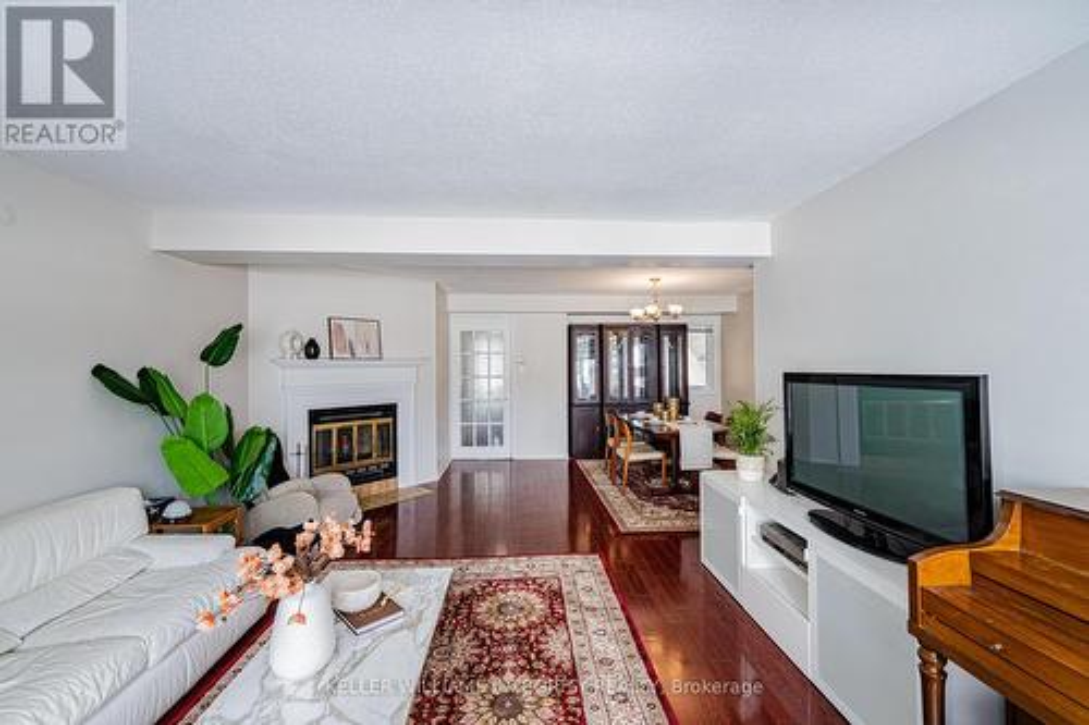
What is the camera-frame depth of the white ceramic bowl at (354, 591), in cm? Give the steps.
Opposite edges: (325, 581), (382, 581)
Actual span across the line of sight ≈ 24.4 cm
Apparent span = 382 - 325 = 57 px
Focal length ≈ 430 px
Distance from the camera = focal length × actual span / apparent span = 430 × 24.4 / 57 = 184.1 cm
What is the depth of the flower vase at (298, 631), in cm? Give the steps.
Opposite edges: (306, 584), (306, 680)
Actual span across the line of sight ≈ 32.1 cm
Apparent span = 680 - 584 = 96 px
Distance from the camera = focal length × actual span / apparent span = 430 × 32.1 / 96 = 143.8 cm
